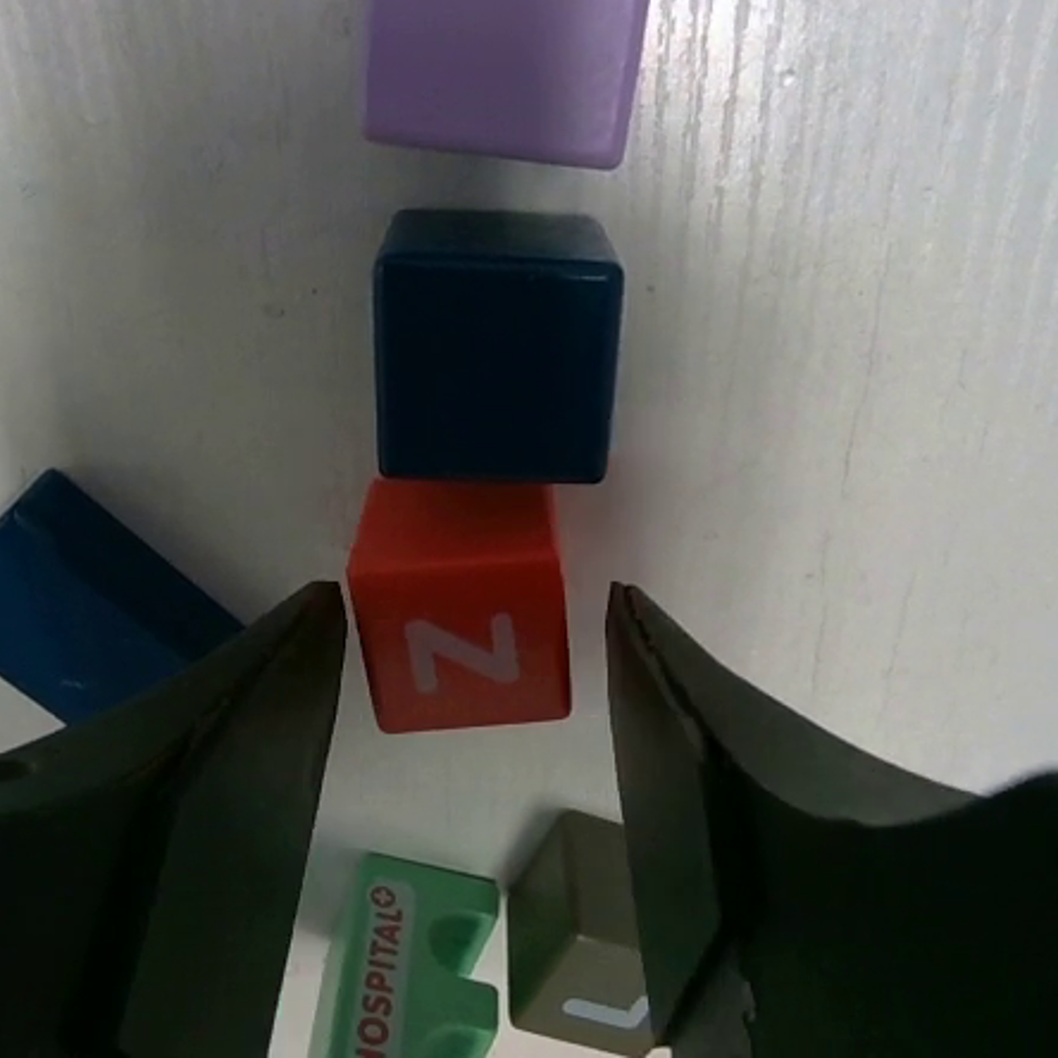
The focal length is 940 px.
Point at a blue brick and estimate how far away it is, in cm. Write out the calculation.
Position in the image: (72, 594)
Edge pixels: (17, 687), (141, 539)
Size in pixels = √((141 - 17)² + (687 - 539)²) = 193 px
Real size ≈ 3.1 cm
Distance = focal length · real size / size in pixels = 940 · 3.1 / 193 = 15.1 cm
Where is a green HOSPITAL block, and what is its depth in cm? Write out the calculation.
Position in the image: (394, 951)
Edge pixels: (329, 955), (479, 958)
Size in pixels = √((479 - 329)² + (958 - 955)²) = 150 px
Real size ≈ 2.9 cm
Distance = focal length · real size / size in pixels = 940 · 2.9 / 150 = 18.2 cm
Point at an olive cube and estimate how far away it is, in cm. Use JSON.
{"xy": [573, 951], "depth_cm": 16.4}
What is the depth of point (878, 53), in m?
0.126
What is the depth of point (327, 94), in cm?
12.6
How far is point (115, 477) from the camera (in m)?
0.152
